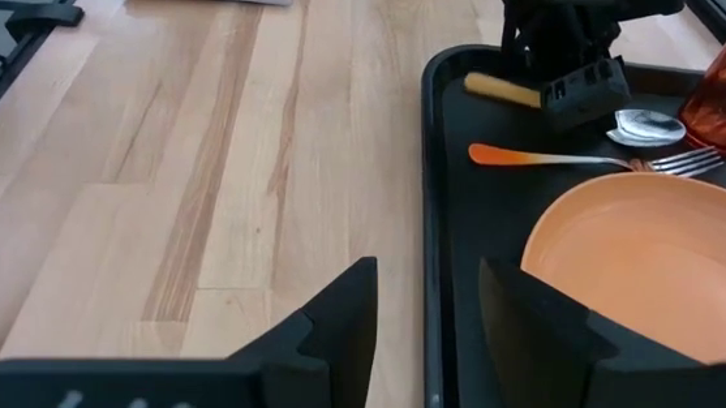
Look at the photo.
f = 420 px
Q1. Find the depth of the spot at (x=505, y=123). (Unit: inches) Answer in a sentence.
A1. Measured from the camera, the spot at (x=505, y=123) is 14.2 in away.

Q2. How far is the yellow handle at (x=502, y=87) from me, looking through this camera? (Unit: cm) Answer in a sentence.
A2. Looking through the camera, the yellow handle at (x=502, y=87) is about 37.3 cm away.

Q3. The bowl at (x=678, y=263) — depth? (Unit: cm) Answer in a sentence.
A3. Seen from the camera, the bowl at (x=678, y=263) lies at a depth of 28.2 cm.

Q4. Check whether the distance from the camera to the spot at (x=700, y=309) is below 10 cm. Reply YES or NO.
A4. NO

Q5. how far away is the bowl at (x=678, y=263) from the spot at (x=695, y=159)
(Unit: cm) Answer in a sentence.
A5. Measured in 3D, the distance from the spot at (x=695, y=159) to the bowl at (x=678, y=263) is 12.4 cm.

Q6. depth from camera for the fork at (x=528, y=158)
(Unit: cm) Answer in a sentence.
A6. The distance from the camera to the fork at (x=528, y=158) is 33.6 cm.

